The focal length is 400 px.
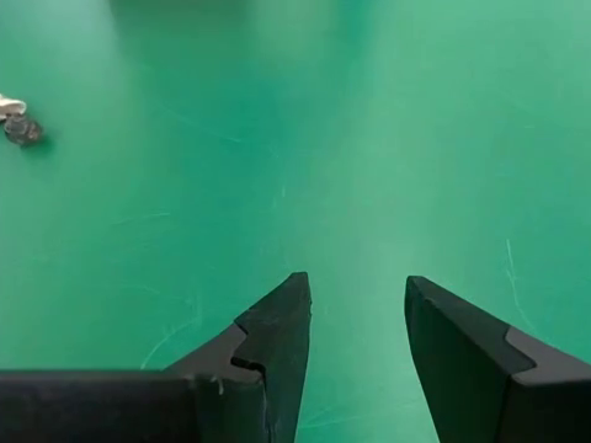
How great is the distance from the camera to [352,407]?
21.2 centimetres

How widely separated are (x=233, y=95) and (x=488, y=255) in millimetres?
224

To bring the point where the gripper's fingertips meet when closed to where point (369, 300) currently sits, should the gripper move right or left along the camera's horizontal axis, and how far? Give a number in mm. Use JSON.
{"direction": "right", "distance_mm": 28}

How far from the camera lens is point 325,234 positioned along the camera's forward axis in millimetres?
263

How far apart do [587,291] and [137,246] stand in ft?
0.95

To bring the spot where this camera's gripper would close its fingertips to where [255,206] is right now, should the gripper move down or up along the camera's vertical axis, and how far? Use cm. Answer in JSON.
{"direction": "up", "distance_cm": 2.9}

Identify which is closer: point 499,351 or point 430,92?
point 499,351

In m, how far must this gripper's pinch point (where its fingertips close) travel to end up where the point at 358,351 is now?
0.13

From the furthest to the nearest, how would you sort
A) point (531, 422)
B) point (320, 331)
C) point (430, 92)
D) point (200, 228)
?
point (430, 92)
point (200, 228)
point (320, 331)
point (531, 422)

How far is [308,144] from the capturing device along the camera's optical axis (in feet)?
0.98

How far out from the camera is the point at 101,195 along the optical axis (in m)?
0.28

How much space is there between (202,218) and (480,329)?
0.22 metres

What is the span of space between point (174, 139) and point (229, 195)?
6.5cm

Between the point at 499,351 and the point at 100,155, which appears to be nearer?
the point at 499,351

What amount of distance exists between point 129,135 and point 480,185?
0.851ft

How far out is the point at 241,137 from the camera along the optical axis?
302mm

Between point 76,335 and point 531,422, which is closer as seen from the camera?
point 531,422

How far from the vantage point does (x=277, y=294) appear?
9.1 centimetres

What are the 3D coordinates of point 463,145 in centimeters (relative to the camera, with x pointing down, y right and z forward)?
(-5.8, 12.9, 29.8)

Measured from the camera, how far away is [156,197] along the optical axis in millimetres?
277

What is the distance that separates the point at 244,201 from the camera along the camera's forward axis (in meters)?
0.28

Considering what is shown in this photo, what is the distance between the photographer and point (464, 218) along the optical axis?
0.27 metres

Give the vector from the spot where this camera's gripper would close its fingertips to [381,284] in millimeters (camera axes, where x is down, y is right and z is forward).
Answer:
(20, 35, 138)

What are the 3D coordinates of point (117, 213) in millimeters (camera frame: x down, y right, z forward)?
(-5, -117, 272)

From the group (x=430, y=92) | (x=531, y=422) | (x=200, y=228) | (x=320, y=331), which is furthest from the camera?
(x=430, y=92)

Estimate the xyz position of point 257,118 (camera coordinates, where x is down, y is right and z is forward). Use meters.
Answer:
(-0.079, -0.028, 0.310)

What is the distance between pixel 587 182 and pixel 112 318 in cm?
33.8
